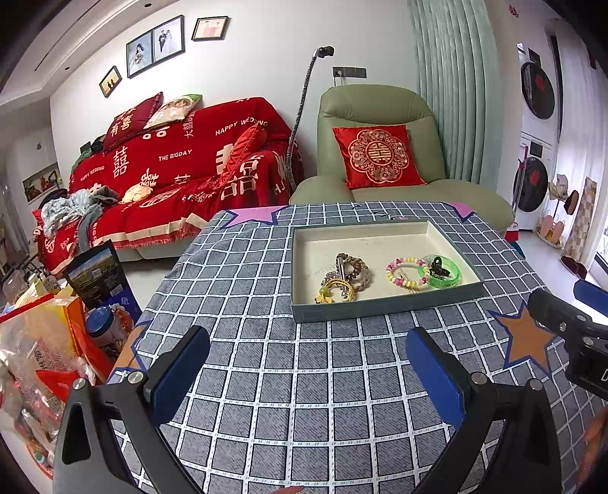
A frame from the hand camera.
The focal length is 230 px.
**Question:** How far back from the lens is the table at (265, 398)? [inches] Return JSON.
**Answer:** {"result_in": 8.5}

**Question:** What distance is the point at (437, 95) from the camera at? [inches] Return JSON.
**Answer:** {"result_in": 42.5}

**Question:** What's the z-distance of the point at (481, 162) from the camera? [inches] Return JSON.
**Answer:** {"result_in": 35.8}

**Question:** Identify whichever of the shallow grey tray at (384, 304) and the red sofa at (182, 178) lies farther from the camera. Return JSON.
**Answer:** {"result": "red sofa"}

